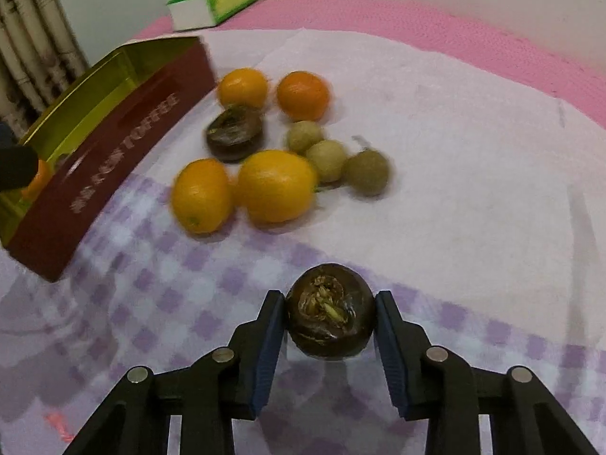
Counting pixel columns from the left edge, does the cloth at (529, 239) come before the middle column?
no
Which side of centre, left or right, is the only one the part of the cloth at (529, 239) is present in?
right
